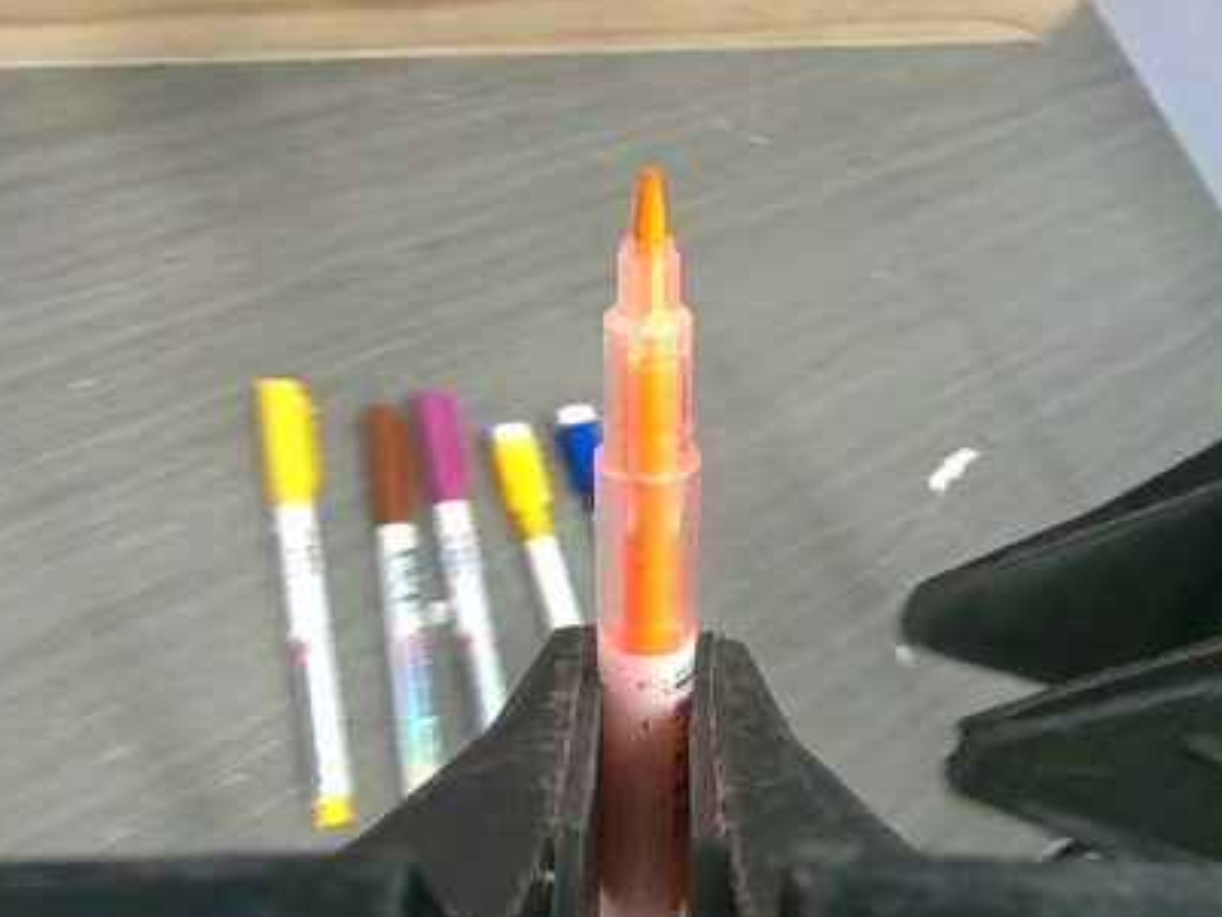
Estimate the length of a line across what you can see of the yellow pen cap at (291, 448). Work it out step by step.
True size ≈ 3.9 cm
Edges: (283, 380), (297, 498)
Apparent size = √((297 − 283)² + (498 − 380)²) = 119 px
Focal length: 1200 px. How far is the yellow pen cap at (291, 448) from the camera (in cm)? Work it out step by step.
Depth = focal length × true size / apparent size = 1200 × 3.9 / 119 = 39.3 cm
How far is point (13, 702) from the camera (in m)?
0.330
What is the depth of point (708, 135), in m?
0.512
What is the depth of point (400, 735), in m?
0.370
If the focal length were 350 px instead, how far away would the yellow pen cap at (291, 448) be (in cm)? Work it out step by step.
Depth = focal length × true size / apparent size = 350 × 3.9 / 119 = 11.5 cm
